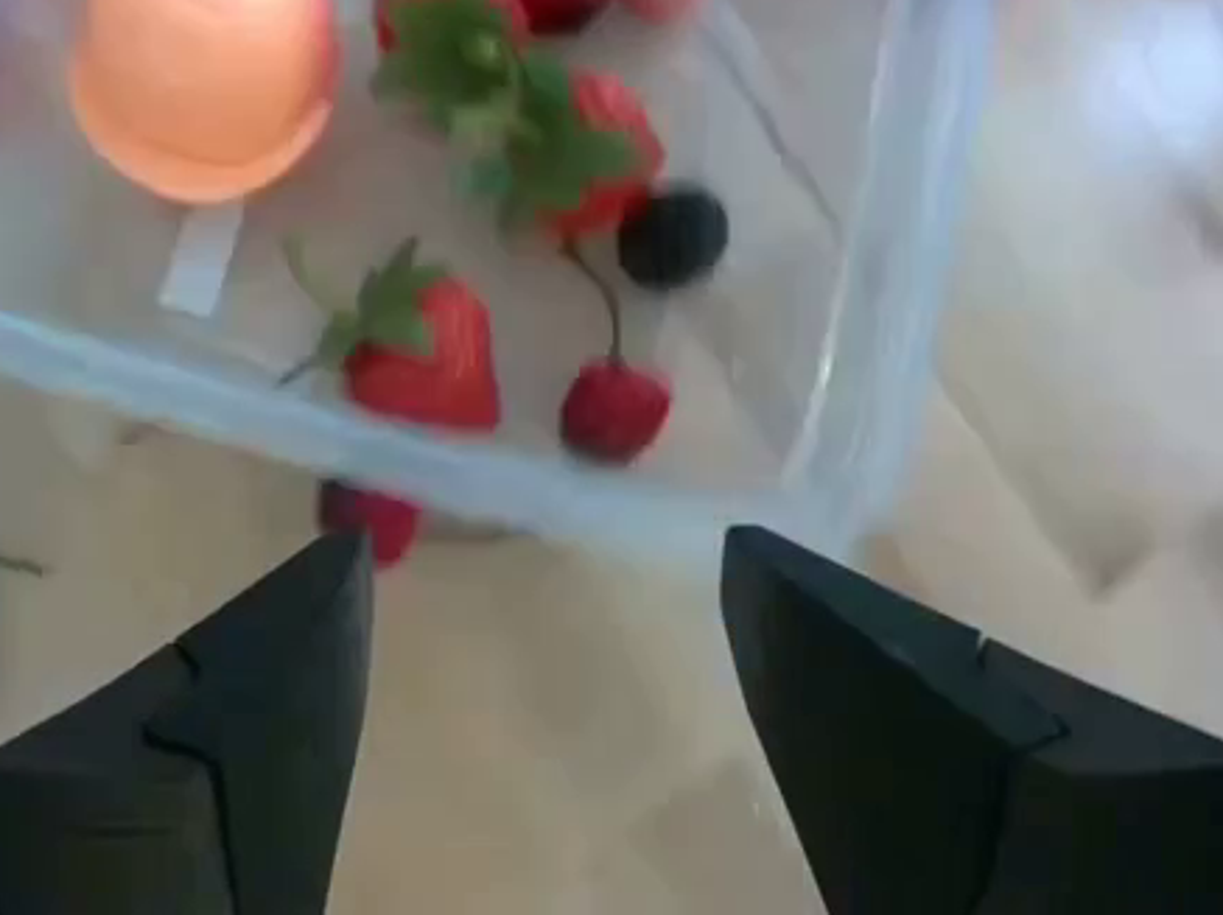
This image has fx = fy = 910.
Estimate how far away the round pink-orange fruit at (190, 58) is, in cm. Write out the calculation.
Actual size ≈ 5.1 cm
Opposite edges: (68, 58), (337, 58)
Size in the image = 337 - 68 = 269 px
Depth = focal length · actual size / size in the image = 910 · 5.1 / 269 = 17.3 cm
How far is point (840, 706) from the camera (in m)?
0.080
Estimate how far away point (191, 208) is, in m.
0.207
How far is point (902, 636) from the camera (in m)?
0.075
